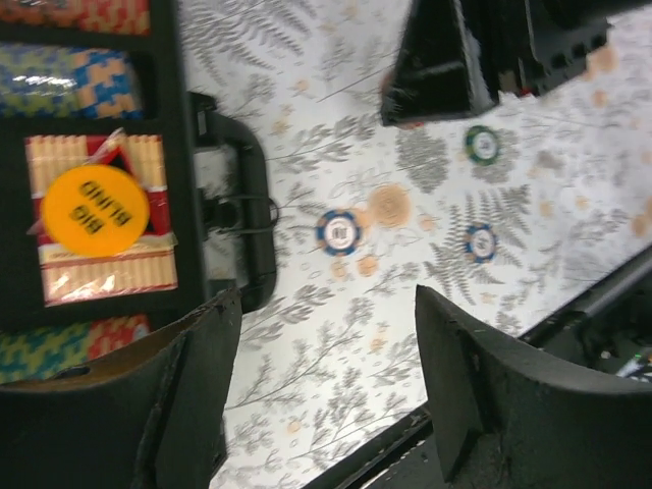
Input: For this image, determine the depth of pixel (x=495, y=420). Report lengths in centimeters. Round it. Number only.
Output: 8
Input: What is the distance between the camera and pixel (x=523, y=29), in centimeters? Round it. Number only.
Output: 15
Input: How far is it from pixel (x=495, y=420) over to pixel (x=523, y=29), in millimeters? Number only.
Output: 146
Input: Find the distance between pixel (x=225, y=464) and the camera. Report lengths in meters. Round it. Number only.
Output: 0.30
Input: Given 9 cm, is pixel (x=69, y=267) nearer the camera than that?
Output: no
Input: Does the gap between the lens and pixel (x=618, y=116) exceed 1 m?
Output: no
